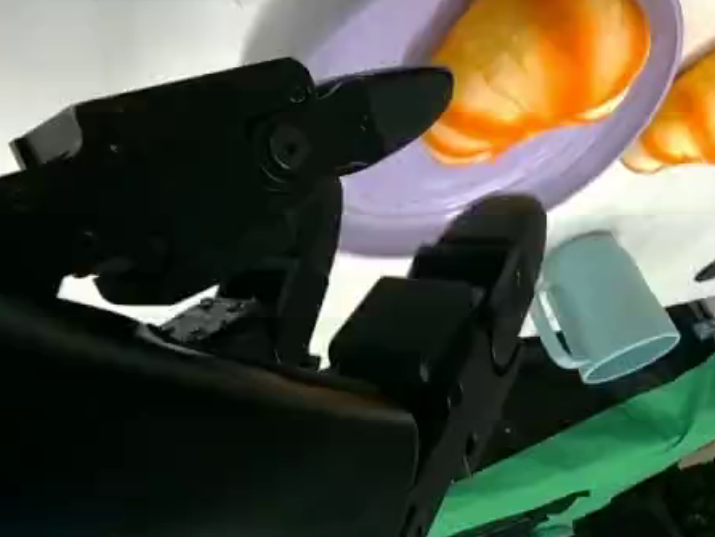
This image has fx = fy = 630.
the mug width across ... 91 mm
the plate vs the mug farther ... the mug
